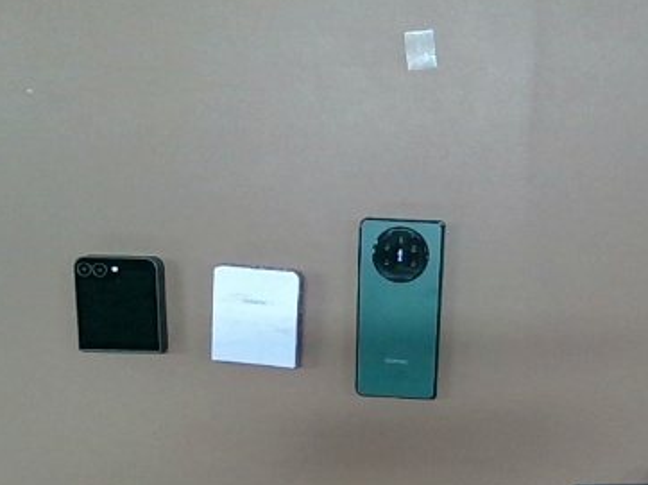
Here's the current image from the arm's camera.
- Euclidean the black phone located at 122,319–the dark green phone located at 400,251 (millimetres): 247
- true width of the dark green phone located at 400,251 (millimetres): 71
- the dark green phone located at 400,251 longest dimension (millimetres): 154
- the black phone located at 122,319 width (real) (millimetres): 75
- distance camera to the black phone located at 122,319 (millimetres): 596
